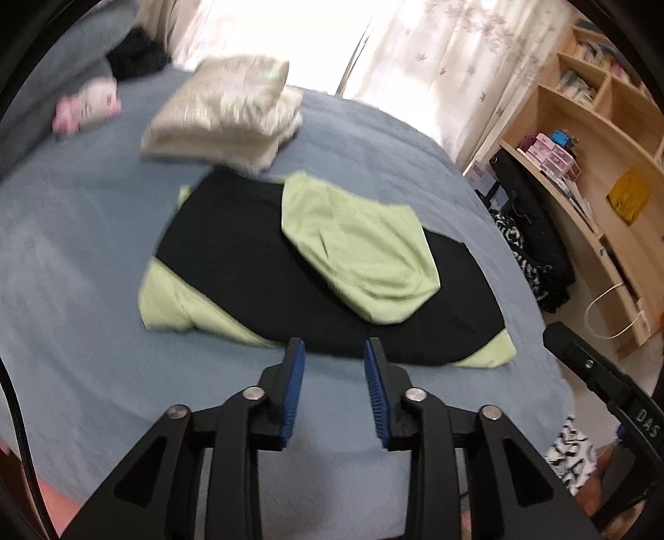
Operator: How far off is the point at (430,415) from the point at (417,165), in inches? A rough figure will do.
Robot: 34 in.
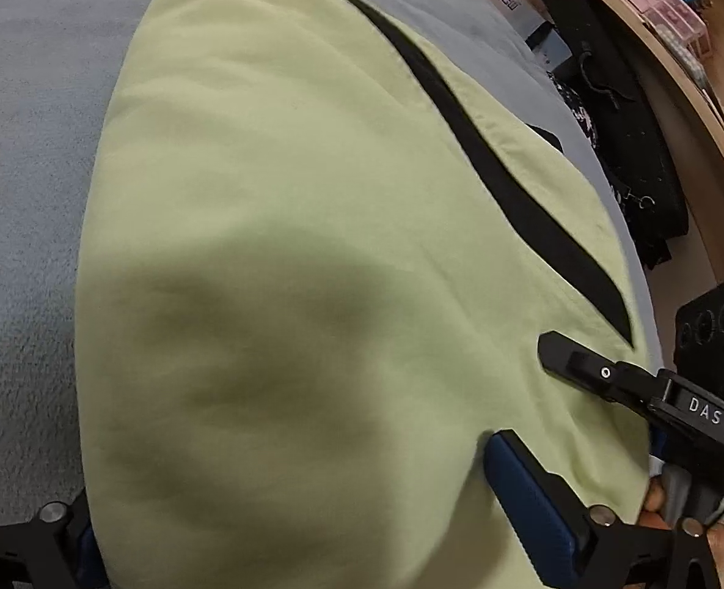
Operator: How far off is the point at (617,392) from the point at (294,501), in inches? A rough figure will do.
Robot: 6 in.
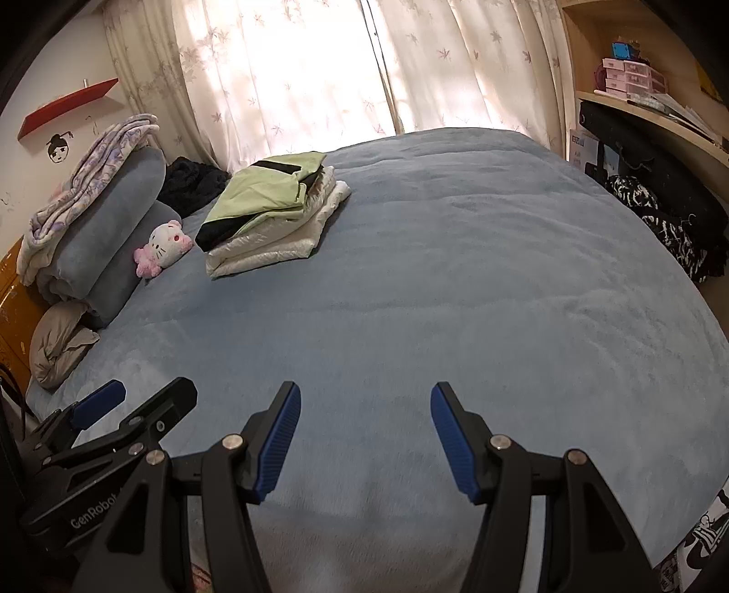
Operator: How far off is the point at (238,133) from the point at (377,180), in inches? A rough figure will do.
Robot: 39 in.
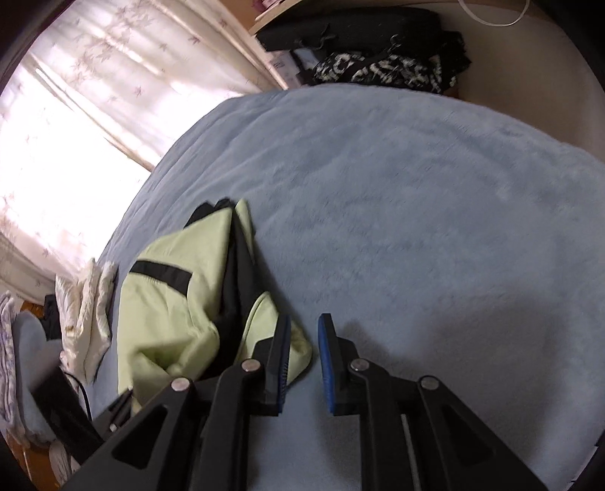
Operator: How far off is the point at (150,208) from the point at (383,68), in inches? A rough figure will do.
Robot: 32 in.
